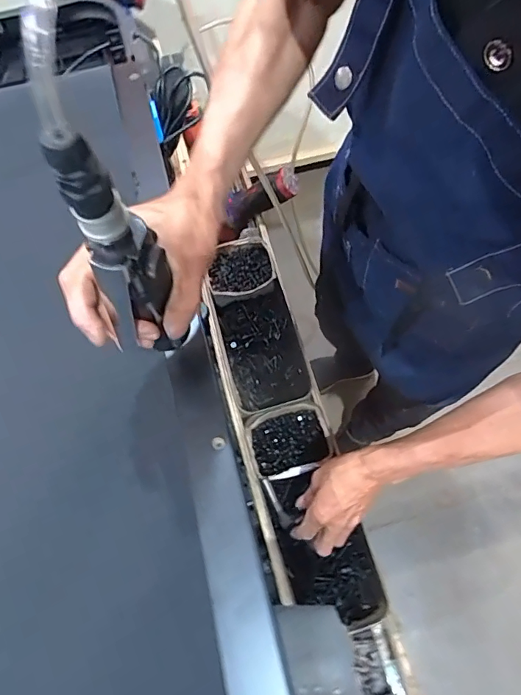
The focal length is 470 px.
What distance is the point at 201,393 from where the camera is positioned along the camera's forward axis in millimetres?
478

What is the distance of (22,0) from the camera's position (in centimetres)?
98.9

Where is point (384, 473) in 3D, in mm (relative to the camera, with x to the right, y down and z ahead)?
(145, 147, 548)

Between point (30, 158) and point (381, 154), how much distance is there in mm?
453

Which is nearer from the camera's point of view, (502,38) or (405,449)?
(502,38)

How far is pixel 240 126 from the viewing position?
1.249 feet

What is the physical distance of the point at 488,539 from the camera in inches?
48.94

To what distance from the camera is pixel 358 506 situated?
0.577m

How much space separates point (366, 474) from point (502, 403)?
174 millimetres

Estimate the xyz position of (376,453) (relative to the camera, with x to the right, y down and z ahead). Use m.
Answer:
(0.135, 0.123, 0.548)

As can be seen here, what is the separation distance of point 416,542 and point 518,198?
116.7 cm

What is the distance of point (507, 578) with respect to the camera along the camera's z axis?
122.8cm

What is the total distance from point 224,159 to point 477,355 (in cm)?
41.7

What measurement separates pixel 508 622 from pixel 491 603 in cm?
6.5

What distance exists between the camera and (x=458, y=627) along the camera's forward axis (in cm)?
119.6

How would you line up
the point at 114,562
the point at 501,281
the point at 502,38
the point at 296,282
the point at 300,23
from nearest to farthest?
the point at 502,38, the point at 501,281, the point at 300,23, the point at 114,562, the point at 296,282

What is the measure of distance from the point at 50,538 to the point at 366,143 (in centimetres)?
49.8

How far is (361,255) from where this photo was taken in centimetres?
56.2

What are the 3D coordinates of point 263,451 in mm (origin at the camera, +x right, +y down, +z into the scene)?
(5, 163, 737)

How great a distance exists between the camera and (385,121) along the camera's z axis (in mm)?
347

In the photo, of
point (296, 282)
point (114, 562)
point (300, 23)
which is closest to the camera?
point (300, 23)

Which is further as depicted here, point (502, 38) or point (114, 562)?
point (114, 562)

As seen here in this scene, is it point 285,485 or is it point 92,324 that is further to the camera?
point 285,485
